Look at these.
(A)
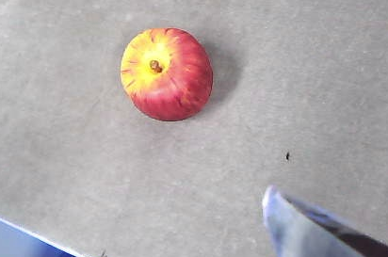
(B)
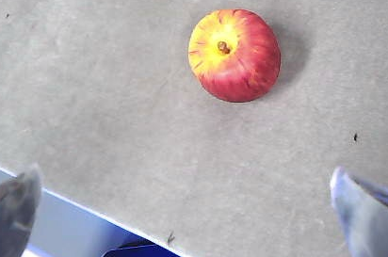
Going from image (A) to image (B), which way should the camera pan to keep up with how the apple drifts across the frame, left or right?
right
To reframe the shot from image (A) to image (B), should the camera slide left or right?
left
